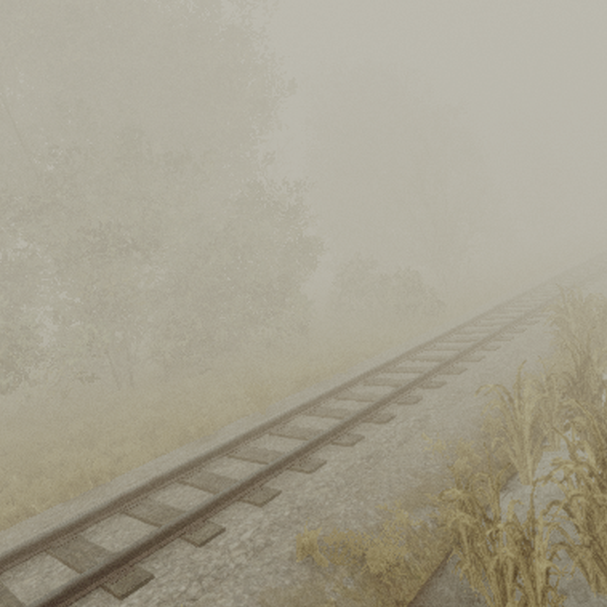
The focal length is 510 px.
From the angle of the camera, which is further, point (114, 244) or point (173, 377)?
point (173, 377)

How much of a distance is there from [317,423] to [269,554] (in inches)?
151

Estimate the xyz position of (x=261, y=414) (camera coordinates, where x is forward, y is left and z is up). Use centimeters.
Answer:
(1176, 90, -243)

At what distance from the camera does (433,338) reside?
14477 millimetres

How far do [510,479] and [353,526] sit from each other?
2.95m

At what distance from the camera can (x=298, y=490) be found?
7.42 meters

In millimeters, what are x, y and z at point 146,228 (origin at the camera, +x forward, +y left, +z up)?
(17342, 5224, 2589)

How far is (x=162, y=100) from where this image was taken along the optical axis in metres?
20.0

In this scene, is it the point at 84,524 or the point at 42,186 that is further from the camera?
the point at 42,186

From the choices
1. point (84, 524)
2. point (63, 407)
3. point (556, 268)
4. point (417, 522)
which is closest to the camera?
point (417, 522)

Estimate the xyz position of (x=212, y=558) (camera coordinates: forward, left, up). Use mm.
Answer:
(6232, 1034, -2918)

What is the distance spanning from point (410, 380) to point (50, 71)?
1679 cm

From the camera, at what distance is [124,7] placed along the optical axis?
56.9 feet

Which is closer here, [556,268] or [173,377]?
[173,377]

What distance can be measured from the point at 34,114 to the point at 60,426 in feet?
37.4

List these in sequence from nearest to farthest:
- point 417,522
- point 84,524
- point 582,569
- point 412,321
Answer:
point 582,569 < point 417,522 < point 84,524 < point 412,321

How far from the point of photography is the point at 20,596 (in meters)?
6.20

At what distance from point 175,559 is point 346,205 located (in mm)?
30213

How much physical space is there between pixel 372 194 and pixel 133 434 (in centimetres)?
2684

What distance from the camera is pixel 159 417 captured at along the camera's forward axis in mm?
13048

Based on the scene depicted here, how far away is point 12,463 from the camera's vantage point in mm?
12329
